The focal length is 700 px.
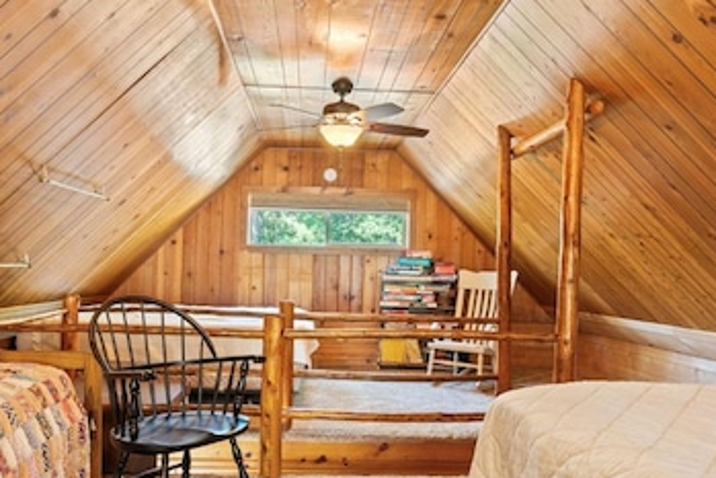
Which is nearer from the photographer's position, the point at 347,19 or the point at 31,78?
the point at 31,78

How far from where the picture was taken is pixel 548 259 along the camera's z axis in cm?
534

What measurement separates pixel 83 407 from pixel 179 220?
3.58m

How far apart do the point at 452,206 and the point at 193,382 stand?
3.10 m

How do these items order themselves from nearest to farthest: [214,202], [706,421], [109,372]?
[706,421] → [109,372] → [214,202]

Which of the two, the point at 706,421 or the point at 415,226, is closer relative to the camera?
the point at 706,421

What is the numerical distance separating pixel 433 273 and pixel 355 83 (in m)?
2.28

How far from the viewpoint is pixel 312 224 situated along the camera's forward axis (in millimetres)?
6569

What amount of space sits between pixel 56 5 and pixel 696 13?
1990mm

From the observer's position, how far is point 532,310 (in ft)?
21.2

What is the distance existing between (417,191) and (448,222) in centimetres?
40

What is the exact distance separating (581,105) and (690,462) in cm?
232

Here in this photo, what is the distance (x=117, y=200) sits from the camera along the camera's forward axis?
14.2ft

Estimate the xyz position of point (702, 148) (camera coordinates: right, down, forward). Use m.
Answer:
(1.29, -0.34, 2.71)

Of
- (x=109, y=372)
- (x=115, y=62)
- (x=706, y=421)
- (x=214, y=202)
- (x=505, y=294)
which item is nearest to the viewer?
(x=706, y=421)

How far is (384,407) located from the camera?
4399mm

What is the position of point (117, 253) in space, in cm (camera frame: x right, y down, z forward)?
(-186, 12, 534)

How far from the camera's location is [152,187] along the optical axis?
4635mm

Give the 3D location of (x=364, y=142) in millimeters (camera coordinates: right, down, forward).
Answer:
(45, -846, 6258)

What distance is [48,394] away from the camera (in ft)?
8.00

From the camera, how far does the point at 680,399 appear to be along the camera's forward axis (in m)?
1.55

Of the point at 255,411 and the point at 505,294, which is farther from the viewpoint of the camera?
the point at 505,294

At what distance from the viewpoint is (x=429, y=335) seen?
3358mm
